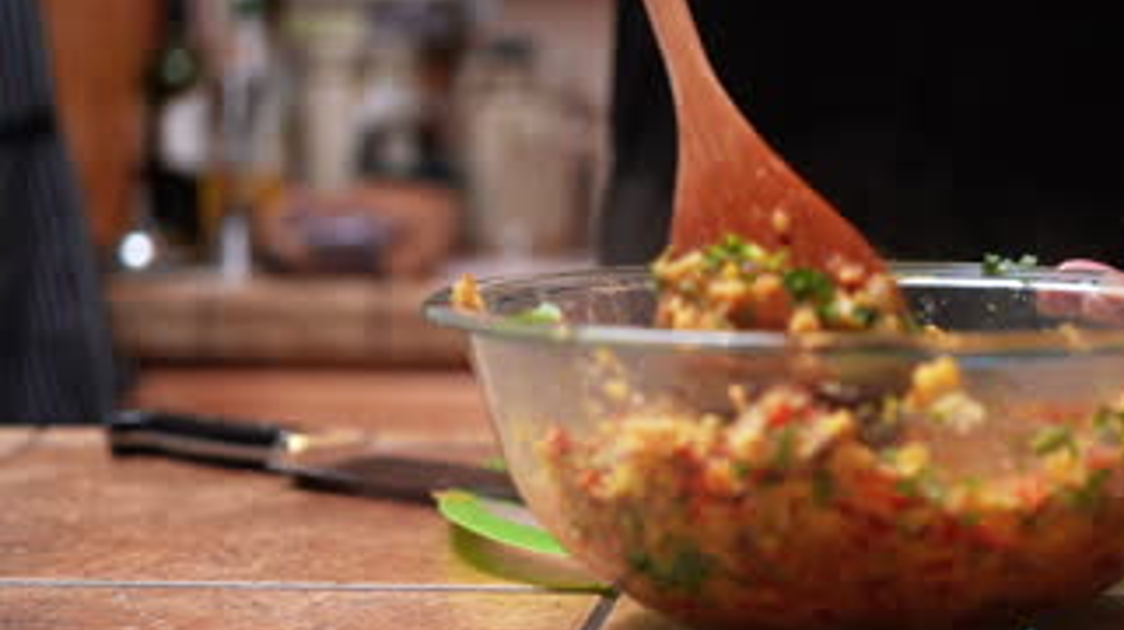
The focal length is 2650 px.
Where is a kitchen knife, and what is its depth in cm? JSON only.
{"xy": [302, 456], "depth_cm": 101.9}
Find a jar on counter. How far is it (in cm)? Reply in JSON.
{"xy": [519, 155], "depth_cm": 218.6}
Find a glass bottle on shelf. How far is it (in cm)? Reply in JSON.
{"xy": [176, 124], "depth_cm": 207.7}
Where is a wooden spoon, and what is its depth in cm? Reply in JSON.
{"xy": [723, 131], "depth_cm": 85.8}
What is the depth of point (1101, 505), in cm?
73.6
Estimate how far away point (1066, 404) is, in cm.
73.0
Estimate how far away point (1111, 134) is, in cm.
124.3
